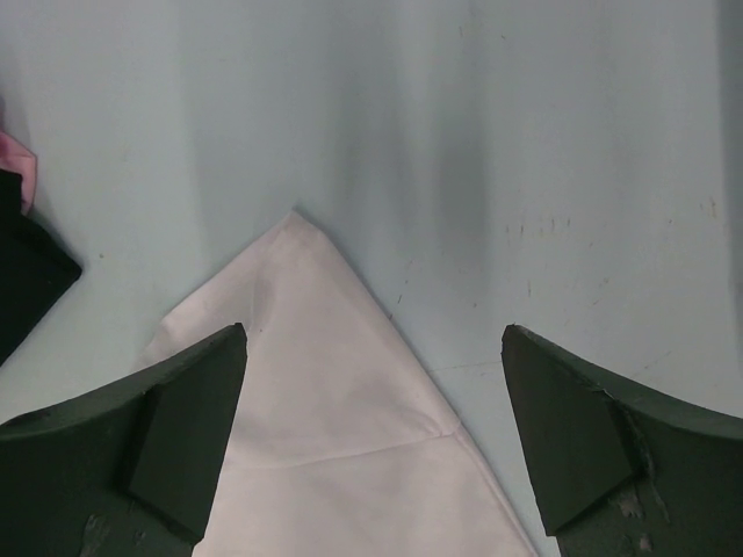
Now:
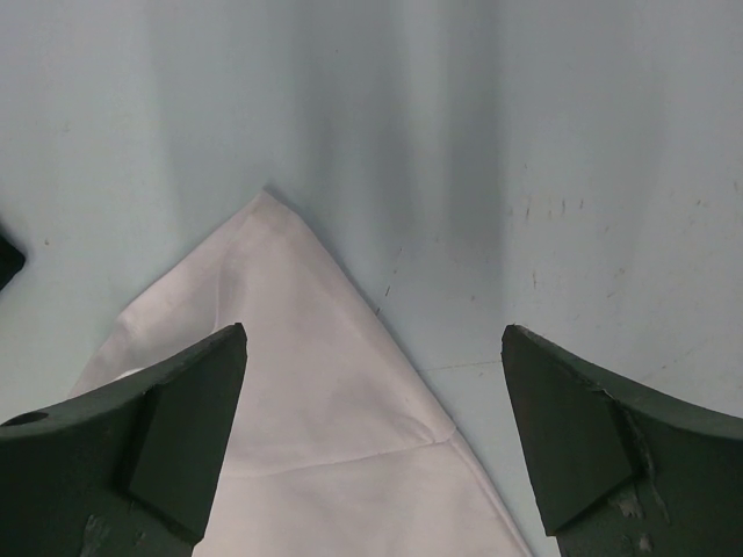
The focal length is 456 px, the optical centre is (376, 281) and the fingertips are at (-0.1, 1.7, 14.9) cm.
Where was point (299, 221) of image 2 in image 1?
[323, 237]
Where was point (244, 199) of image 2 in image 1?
[277, 217]
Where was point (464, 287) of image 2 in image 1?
[467, 295]
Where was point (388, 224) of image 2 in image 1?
[400, 240]
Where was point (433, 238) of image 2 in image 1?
[439, 252]
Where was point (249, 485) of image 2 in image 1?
[271, 477]
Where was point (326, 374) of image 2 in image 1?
[344, 372]
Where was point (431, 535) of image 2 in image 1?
[439, 524]
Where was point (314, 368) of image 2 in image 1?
[333, 367]
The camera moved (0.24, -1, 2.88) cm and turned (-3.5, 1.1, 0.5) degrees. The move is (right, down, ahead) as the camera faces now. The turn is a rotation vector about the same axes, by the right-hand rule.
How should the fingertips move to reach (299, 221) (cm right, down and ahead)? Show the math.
In image 1: (323, 237)
Lens distortion: small
Without the rotation = (323, 237) rotated by (3.5, -1.1, -0.5) degrees = (313, 209)
Parallax in x = 313 - 299 = 14 px
Pixels from centre = 313 - 376 = -63 px
Depth = (focal length · move right - pixels from centre · move ahead) / parallax = (456 · 0.24 - (-63) · 2.88) / 14 = (109.44 - (-181.44)) / 14 = 290.88 / 14 = 20.8 cm
Right of the camera = (x - centre x) · depth / focal length = (299 - 376) · 20.8 / 456 = -3.5 cm
Down from the camera = (y - centre y) · depth / focal length = (221 - 281) · 20.8 / 456 = -2.7 cm
Offset = (right, down, depth) - fingertips = (-3.5, -2.7, 20.8) - (-0.1, 1.7, 14.9) = (-3.4, -4.4, 5.9) cm
Is that point where the fingertips would close? no
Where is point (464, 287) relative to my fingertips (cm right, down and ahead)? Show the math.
In image 1: (467, 295)
Lens distortion: small
Without the rotation = (467, 295) rotated by (3.5, -1.1, -0.5) degrees = (458, 266)
Parallax in y = 266 - 287 = -21 px
Pixels from centre = 266 - 281 = -15 px
Depth = (focal length · move down - pixels from centre · move ahead) / parallax = (456 · (-1) - (-15) · 2.88) / (-21) = (-456 - (-43.2)) / (-21) = -412.8 / (-21) = 19.7 cm
Right of the camera = (x - centre x) · depth / focal length = (464 - 376) · 19.7 / 456 = 3.8 cm
Down from the camera = (y - centre y) · depth / focal length = (287 - 281) · 19.7 / 456 = 0.3 cm
Offset = (right, down, depth) - fingertips = (3.8, 0.3, 19.7) - (-0.1, 1.7, 14.9) = (3.9, -1.4, 4.8) cm
Is that point where the fingertips would close? no
